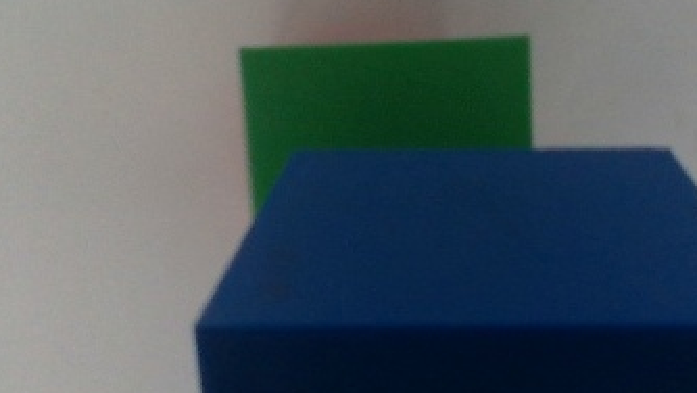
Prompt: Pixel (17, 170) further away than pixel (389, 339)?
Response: yes

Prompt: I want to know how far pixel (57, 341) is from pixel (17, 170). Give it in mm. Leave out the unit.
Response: 47

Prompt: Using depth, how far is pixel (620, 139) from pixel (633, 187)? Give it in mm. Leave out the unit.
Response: 143

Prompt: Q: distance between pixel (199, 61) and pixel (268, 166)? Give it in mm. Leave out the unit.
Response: 99

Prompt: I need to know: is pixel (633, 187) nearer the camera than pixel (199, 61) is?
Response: yes

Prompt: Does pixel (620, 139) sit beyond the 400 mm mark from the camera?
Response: no

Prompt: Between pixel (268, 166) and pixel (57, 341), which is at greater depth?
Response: pixel (57, 341)

